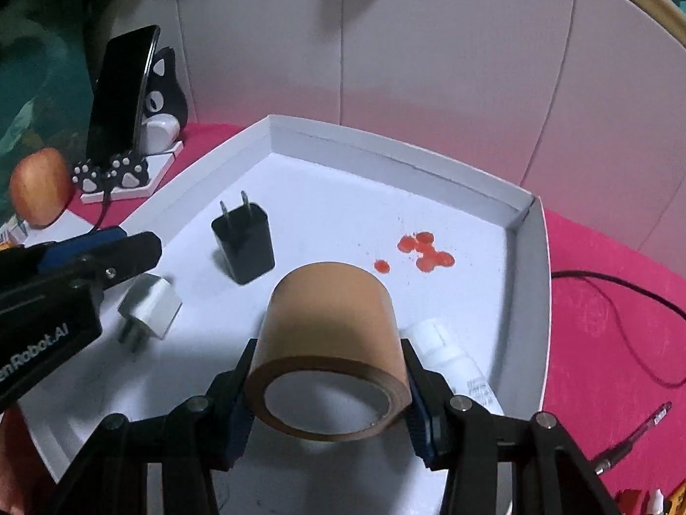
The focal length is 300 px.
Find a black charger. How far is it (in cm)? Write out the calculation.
Pixel: (245, 243)
Opposite edges: (220, 247), (269, 228)
Size in the image = √((269 − 220)² + (247 − 228)²) = 53 px
Physical size ≈ 2.9 cm
Depth = focal length × physical size / size in the image = 300 × 2.9 / 53 = 16.4 cm
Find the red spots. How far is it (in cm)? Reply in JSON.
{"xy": [427, 261], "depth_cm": 19.7}
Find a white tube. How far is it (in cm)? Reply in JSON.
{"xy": [454, 362], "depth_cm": 11.7}
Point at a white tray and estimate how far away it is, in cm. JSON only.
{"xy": [530, 249], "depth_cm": 17.7}
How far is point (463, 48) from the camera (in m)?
0.182
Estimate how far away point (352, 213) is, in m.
0.226
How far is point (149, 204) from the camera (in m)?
0.180
